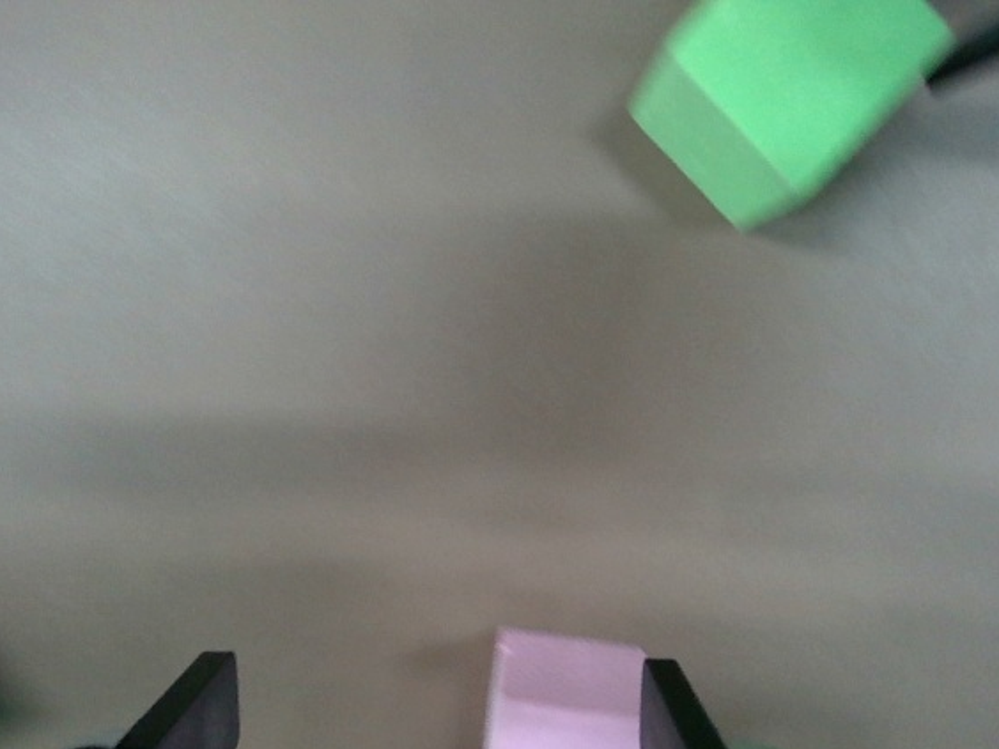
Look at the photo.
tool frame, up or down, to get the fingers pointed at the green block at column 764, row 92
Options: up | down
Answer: up
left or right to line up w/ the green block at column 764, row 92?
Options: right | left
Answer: right
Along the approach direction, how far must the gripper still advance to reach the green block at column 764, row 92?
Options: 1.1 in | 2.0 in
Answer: 2.0 in
